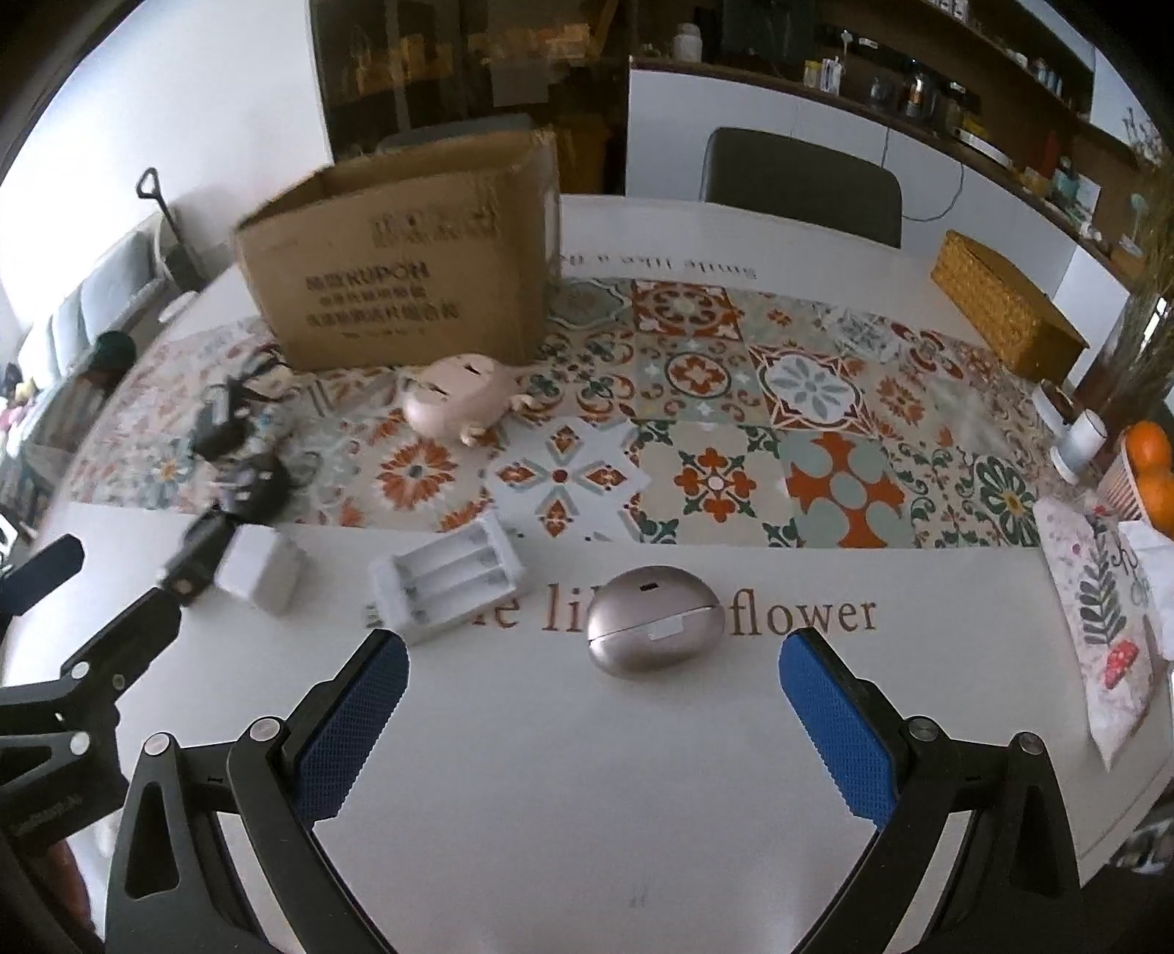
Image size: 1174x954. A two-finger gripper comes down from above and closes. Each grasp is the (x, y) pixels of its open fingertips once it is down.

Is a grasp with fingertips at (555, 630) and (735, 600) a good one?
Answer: Yes

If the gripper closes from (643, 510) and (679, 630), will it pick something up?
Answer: No

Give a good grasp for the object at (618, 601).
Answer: [[633, 562], [668, 695]]

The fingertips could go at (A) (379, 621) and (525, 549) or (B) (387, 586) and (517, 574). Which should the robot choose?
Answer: A

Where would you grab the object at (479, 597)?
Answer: [[430, 528], [473, 640]]

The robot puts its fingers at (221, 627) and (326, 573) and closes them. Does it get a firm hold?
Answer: No

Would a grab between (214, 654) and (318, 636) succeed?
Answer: No

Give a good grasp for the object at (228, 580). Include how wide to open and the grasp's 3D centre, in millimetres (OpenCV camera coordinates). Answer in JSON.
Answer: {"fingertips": [[219, 597], [322, 549]], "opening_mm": 85, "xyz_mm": [-195, 41, 216]}

